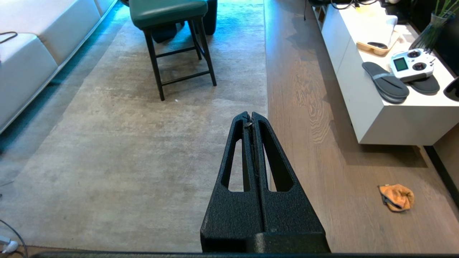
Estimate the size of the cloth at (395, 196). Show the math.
True span ≈ 13.7 cm
Edges: (395, 184), (397, 212)
Span in pixels = sqrt((397 - 395)^2 + (212 - 184)^2) = 28 px
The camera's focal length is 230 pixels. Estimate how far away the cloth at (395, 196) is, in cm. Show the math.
Depth = focal length * true span / span in pixels = 230 * 13.7 / 28 = 112.5 cm
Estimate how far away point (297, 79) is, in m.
1.777
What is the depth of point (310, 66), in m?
1.871
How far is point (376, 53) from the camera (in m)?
1.238
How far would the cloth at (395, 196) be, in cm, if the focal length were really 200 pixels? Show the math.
Depth = focal length * true span / span in pixels = 200 * 13.7 / 28 = 97.9 cm
